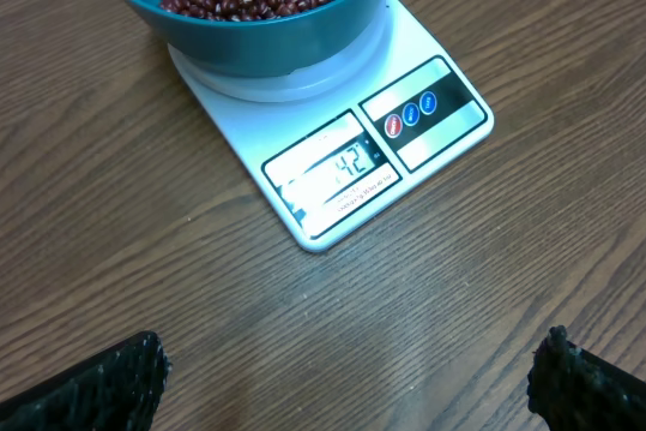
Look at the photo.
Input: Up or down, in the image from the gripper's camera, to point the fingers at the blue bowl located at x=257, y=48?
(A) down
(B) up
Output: (B) up
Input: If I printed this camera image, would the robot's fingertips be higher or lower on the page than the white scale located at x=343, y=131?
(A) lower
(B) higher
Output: (A) lower
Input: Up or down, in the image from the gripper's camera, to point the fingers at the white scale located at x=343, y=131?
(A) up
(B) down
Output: (A) up
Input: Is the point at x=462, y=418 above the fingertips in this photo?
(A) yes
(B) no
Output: (B) no
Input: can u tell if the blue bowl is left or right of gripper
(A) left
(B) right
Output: (A) left
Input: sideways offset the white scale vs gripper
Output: Left by 0.008 m
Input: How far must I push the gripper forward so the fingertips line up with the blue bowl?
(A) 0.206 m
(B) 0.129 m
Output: (B) 0.129 m
